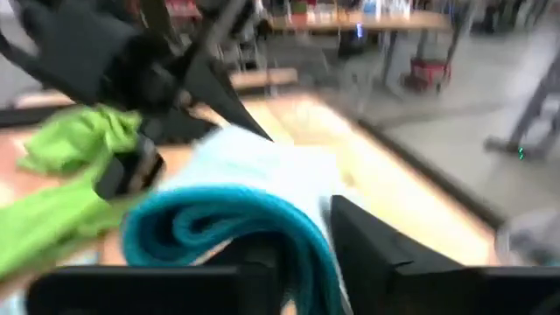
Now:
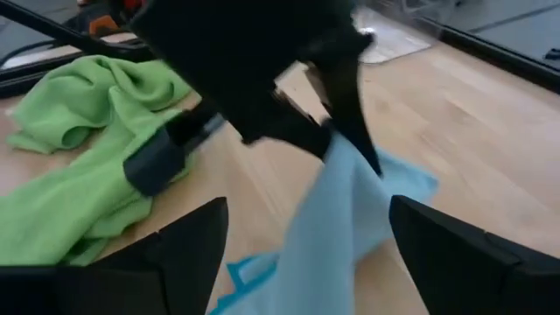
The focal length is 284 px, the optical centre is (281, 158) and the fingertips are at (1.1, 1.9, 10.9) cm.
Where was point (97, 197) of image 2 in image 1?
[79, 211]
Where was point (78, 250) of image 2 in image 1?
[63, 242]
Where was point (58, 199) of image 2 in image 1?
[48, 210]
